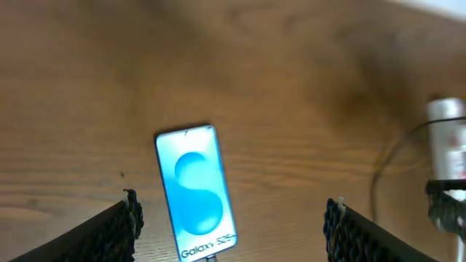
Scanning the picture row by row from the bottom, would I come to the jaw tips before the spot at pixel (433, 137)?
Yes.
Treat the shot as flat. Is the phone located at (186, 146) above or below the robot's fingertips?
Above.
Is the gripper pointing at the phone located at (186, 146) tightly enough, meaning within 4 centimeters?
No.
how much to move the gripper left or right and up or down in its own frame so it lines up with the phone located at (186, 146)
0.057 meters left, then 0.070 meters down.
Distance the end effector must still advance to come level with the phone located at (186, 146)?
Around 0.177 meters.
